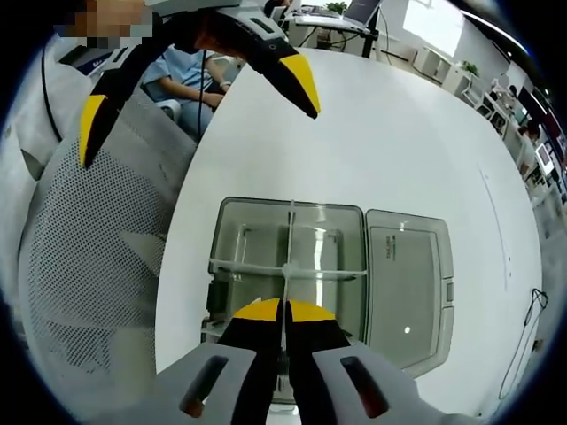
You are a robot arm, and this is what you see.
Input: is the surface at (340, 73) nearer to camera compared to the surface at (416, 319)
True or false?
Output: False.
Input: depth from camera for the surface at (341, 244)
Answer in a sentence.
Output: I'd say 17.4cm.
Input: Which is further into the scene, the surface at (174, 327) or the surface at (363, 322)? Answer in a sentence.
Output: That would be the surface at (174, 327).
Input: does the surface at (243, 291) exceed 30cm in distance from the camera
True or false?
Output: False.
Input: I'd like the distance from the camera to the surface at (150, 146). Tell me briefly.
Output: 17.4cm from the camera.
